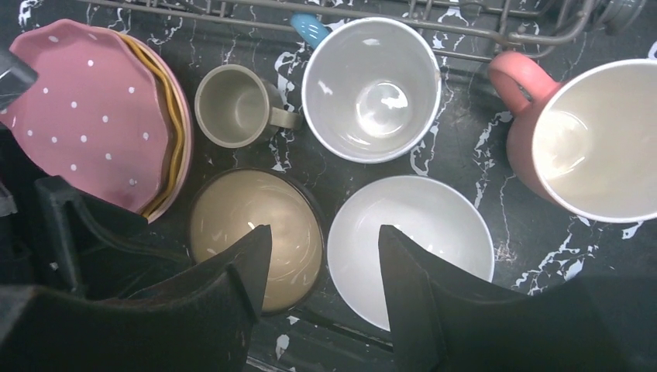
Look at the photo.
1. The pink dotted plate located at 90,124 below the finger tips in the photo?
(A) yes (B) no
B
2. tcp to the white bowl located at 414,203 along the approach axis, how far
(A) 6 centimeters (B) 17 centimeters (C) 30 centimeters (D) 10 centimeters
A
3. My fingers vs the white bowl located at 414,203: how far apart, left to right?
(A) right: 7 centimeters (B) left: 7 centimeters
A
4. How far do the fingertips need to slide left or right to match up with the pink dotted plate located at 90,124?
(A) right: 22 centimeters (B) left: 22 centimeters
B
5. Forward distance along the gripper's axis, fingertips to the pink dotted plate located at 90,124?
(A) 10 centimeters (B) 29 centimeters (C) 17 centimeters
C
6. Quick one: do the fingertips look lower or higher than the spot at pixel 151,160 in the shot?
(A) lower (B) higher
A
